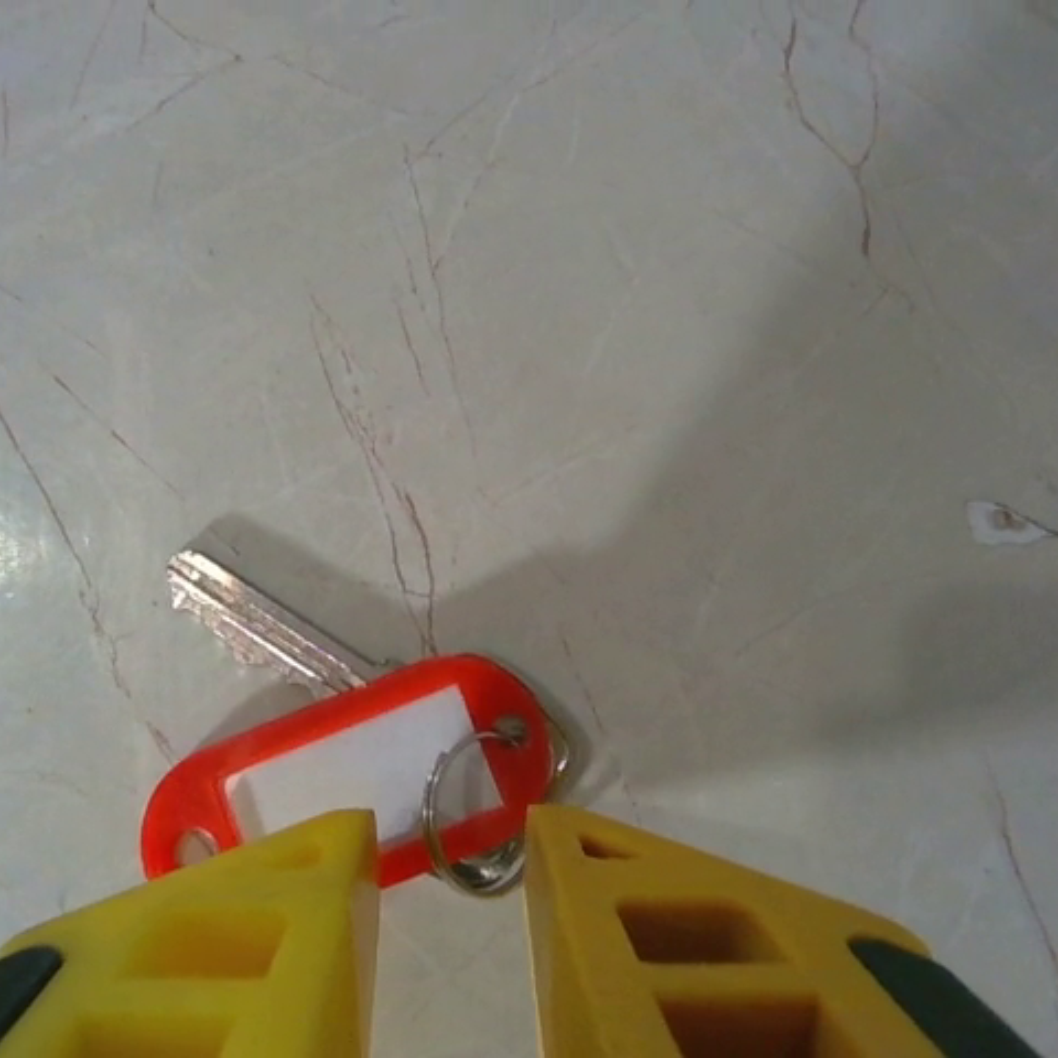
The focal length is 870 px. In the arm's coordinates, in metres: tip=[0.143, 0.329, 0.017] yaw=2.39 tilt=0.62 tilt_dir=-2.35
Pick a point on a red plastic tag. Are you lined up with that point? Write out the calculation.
Red plastic tag: pixel (338, 761)
Where the gripper would land if it went straight down: (449, 847)
Gap right in the image: about -0.012 m
Gap up in the image: about 0.010 m
Image right, in the arm's axes = (cos(yaw), sin(yaw)) = (cos(2.39), sin(2.39)) = (-0.731, 0.683)
Image up, in the arm's axes = (-sin(yaw), cos(yaw)) = (-0.683, -0.731)
Move = gap right * image right + gap up * image up = -0.012 * (-0.731, 0.683) + 0.010 * (-0.683, -0.731) = (0.002, -0.016) m
Target = tip + move = (0.143, 0.329) + (0.002, -0.016) = (0.145, 0.313) m
Length of the move = sqrt(0.002^2 + (-0.016)^2) = 0.016 m
Lined up (within 0.02 m)? 0.016 < 0.02, so yes
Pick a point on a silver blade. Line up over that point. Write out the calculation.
Silver blade: pixel (261, 624)
Where the gripper would land if it went straight down: (449, 847)
Gap right in the image: about -0.022 m
Gap up in the image: about 0.026 m
Image right, in the arm's axes = (cos(yaw), sin(yaw)) = (cos(2.39), sin(2.39)) = (-0.731, 0.683)
Image up, in the arm's axes = (-sin(yaw), cos(yaw)) = (-0.683, -0.731)
Move = gap right * image right + gap up * image up = -0.022 * (-0.731, 0.683) + 0.026 * (-0.683, -0.731) = (-0.002, -0.034) m
Target = tip + move = (0.143, 0.329) + (-0.002, -0.034) = (0.141, 0.295) m
Length of the move = sqrt((-0.002)^2 + (-0.034)^2) = 0.034 m
Already lined up (within 0.02 m)? 0.034 >= 0.02, so no
